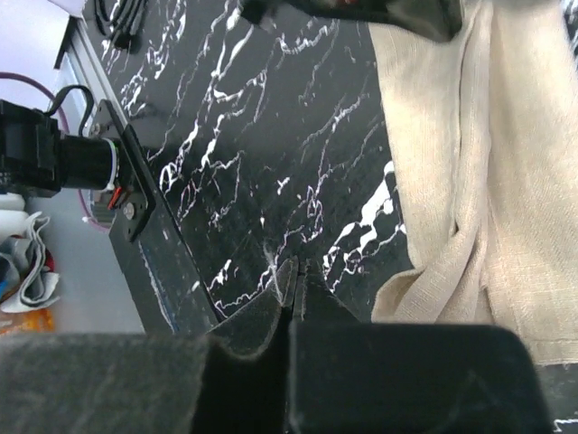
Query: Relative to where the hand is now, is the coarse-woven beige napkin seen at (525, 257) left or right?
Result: right
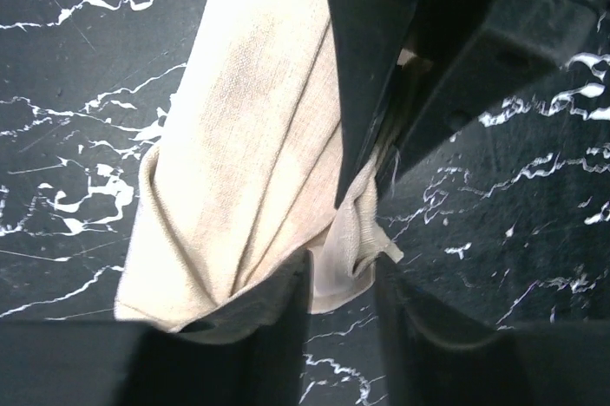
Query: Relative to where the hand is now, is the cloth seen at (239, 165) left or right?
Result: left
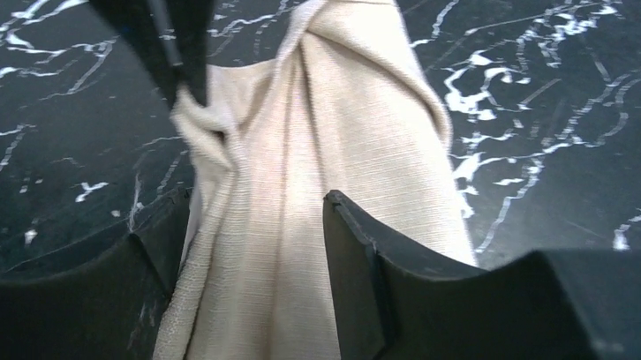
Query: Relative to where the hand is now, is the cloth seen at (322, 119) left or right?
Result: right
